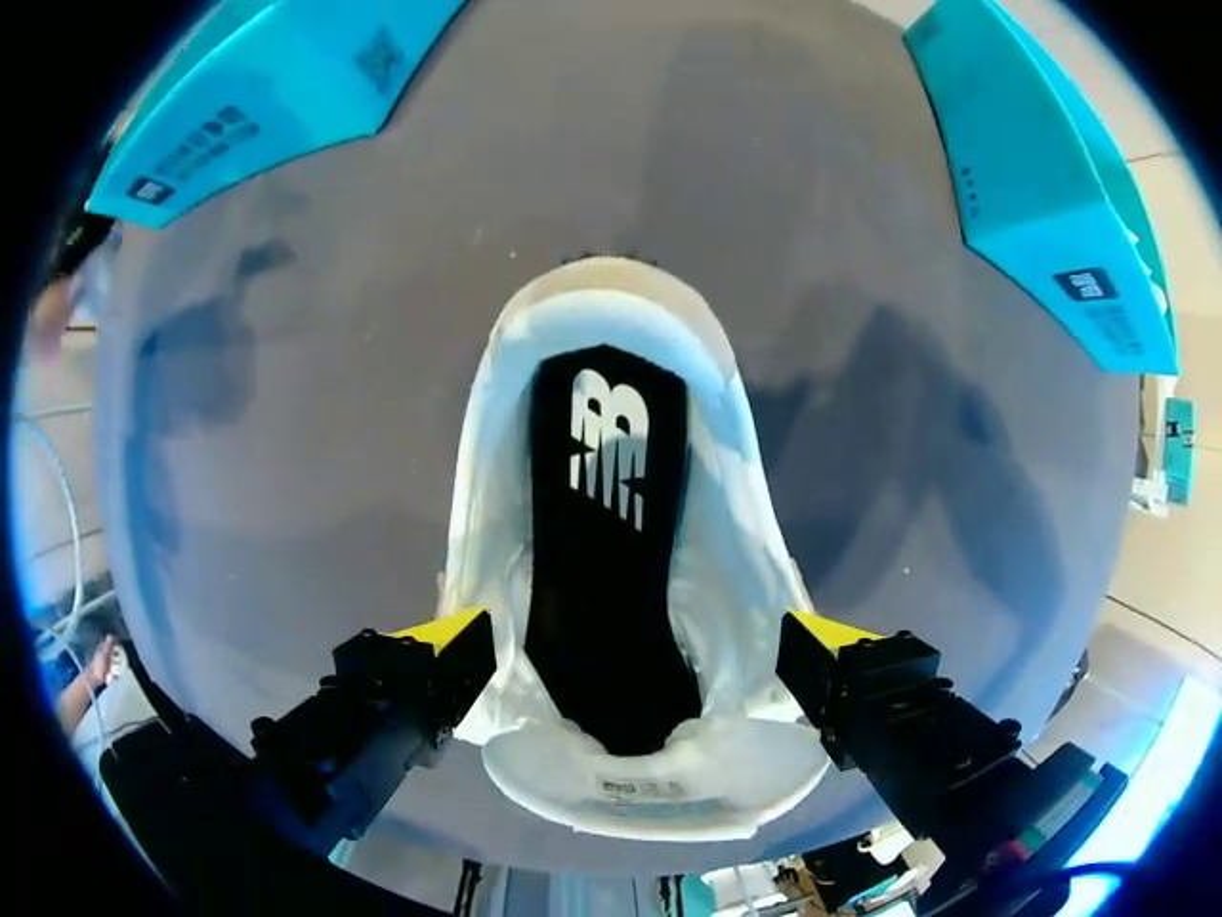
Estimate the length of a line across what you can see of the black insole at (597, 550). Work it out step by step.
Real span ~ 5.6 cm
Edges: (533, 554), (672, 547)
Span in the image = sqrt((672 - 533)**2 + (554 - 547)**2) = 139 px
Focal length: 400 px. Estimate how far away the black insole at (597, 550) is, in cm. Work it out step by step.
Depth = focal length * real span / span in the image = 400 * 5.6 / 139 = 16.1 cm
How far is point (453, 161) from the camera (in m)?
0.157
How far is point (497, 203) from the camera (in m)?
0.165
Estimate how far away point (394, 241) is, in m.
0.162
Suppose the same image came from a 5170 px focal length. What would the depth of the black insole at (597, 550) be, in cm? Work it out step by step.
Depth = focal length * real span / span in the image = 5170 * 5.6 / 139 = 208.3 cm
